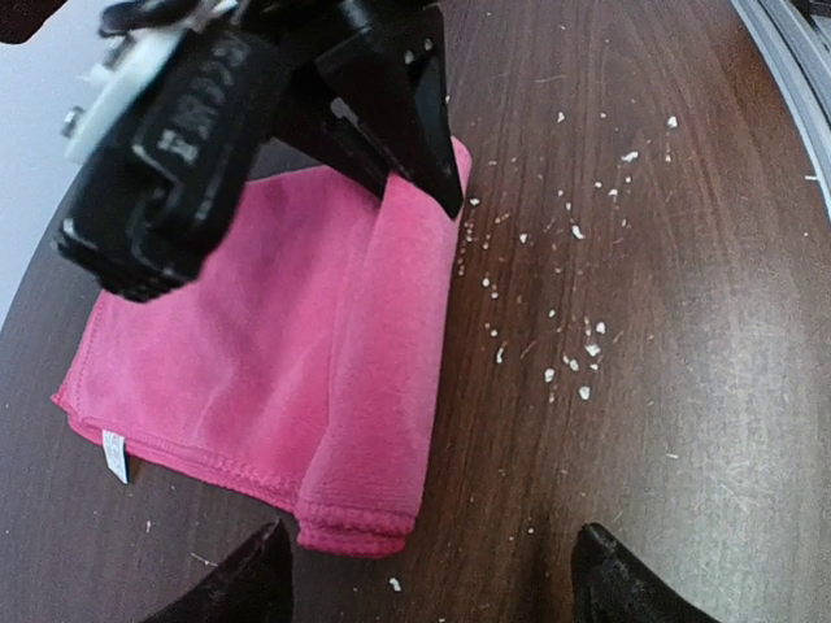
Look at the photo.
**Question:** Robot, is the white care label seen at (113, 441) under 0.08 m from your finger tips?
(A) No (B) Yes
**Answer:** A

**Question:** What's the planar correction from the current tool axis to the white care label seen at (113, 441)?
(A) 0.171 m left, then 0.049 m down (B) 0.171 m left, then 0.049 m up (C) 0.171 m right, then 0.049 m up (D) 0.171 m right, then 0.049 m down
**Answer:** A

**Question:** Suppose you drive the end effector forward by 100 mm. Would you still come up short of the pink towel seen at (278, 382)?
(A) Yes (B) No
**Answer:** B

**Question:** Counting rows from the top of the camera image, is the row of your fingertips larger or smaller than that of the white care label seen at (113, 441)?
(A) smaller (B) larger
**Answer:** B

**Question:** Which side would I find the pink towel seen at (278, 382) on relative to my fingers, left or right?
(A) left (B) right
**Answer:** A

